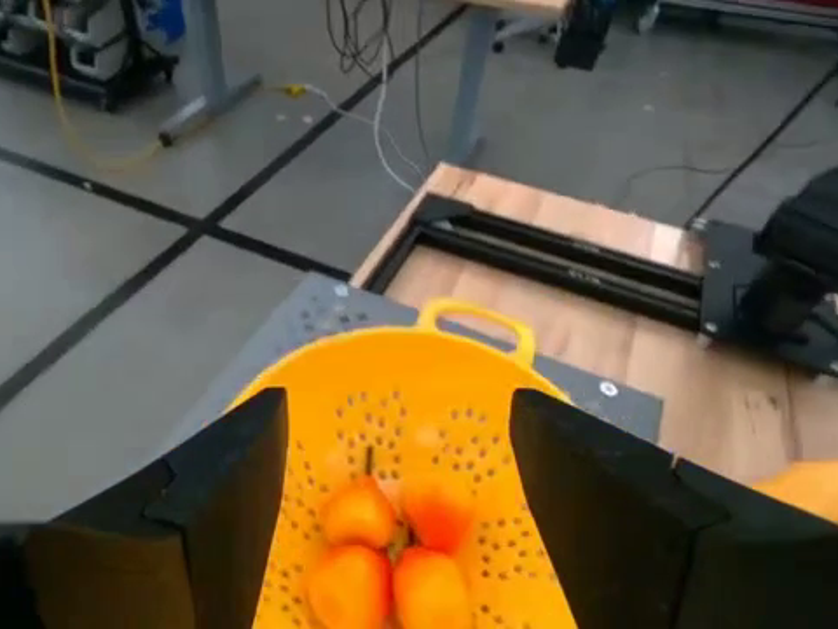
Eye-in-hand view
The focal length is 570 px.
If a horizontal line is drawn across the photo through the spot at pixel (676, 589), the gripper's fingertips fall above it.
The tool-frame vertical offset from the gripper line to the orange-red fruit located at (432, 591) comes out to 4 inches down.
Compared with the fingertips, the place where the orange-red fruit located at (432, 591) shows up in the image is lower.
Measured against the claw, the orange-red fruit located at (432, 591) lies right.
